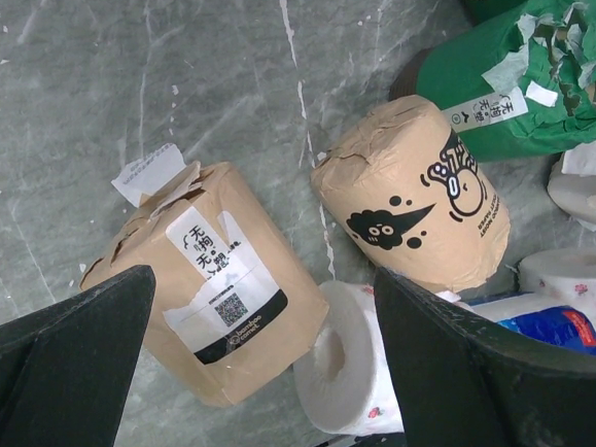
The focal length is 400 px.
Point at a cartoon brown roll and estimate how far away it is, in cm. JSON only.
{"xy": [413, 208], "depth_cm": 26.7}
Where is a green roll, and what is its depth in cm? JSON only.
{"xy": [505, 90], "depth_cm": 25.6}
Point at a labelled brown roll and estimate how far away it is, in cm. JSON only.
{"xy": [212, 296], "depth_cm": 21.6}
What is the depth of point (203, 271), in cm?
21.3
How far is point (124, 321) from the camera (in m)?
0.11
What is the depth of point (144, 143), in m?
0.29
